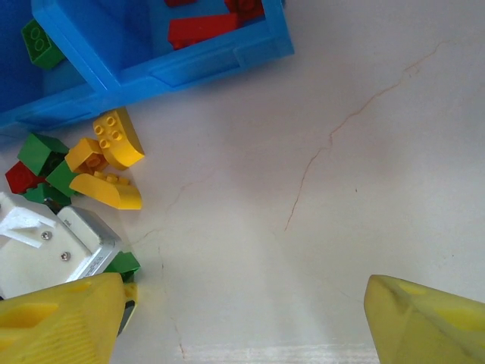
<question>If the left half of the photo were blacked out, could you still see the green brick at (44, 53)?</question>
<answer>No</answer>
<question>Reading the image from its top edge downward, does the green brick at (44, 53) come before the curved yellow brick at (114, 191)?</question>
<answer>Yes</answer>
